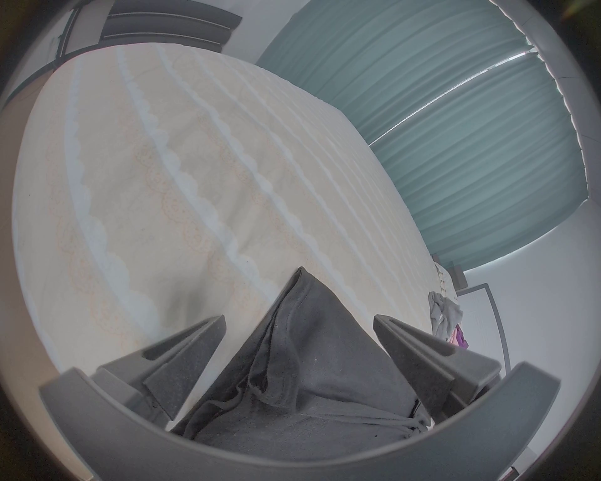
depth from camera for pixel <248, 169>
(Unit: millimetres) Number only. 158
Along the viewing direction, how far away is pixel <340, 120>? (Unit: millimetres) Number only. 746
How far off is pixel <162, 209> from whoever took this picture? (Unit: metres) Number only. 0.090
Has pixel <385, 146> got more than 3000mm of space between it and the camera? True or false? False
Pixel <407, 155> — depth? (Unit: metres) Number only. 1.169
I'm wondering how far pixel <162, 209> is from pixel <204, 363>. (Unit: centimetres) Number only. 10.0
